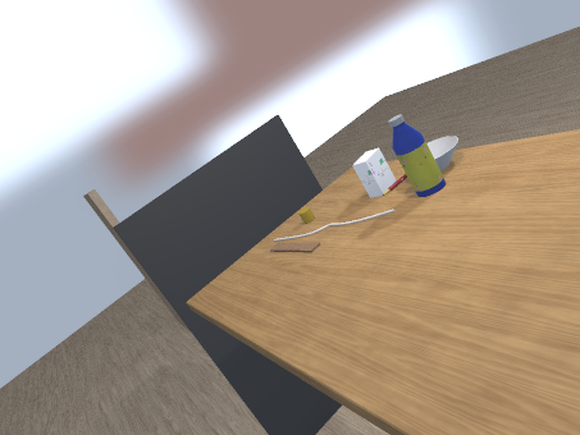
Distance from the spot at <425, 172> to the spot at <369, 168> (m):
0.168 metres
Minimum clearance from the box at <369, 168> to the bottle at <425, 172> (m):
0.107 metres
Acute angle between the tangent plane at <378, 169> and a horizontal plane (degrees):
89 degrees
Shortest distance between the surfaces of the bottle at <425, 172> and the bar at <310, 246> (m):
0.242 metres
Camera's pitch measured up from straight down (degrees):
74 degrees
